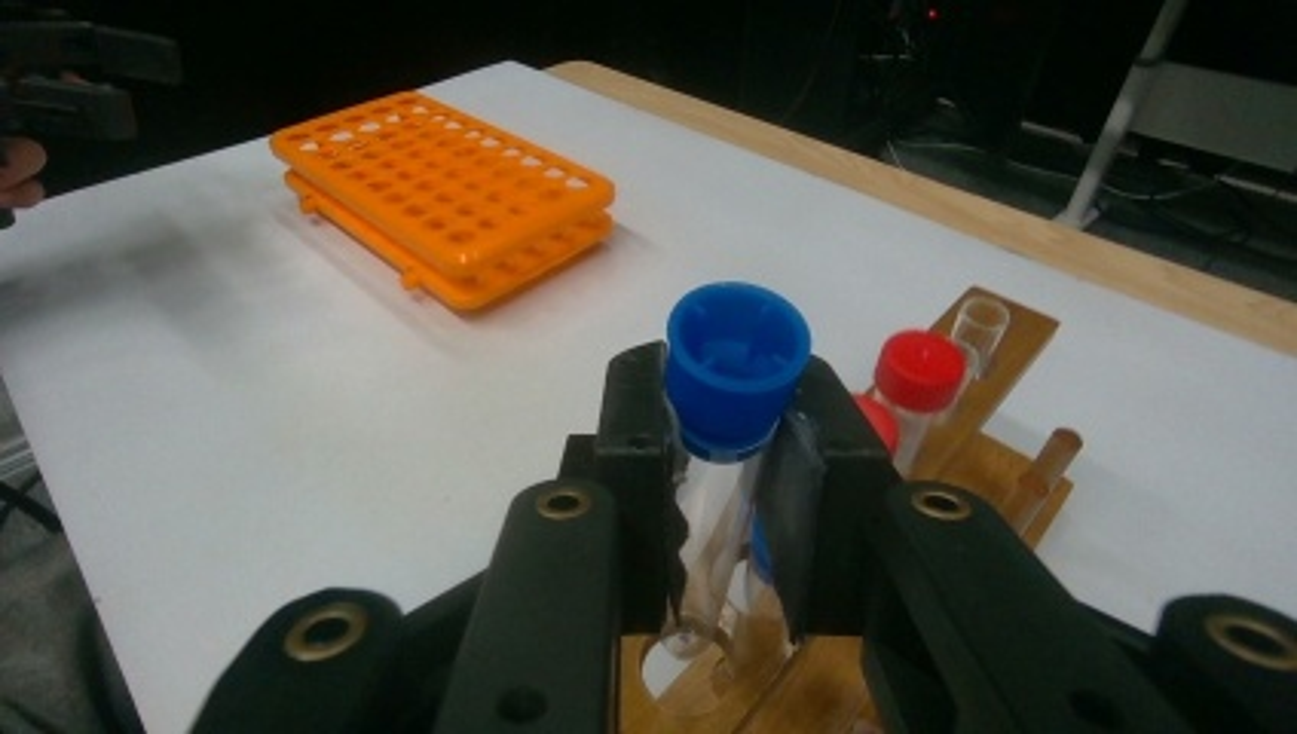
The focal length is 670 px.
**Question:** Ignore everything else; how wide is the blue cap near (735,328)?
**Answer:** 0.6 inches

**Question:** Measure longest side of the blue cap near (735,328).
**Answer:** 0.9 inches

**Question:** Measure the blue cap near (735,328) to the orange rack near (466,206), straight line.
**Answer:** 13.6 inches

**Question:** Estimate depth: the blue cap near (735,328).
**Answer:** 3.6 inches

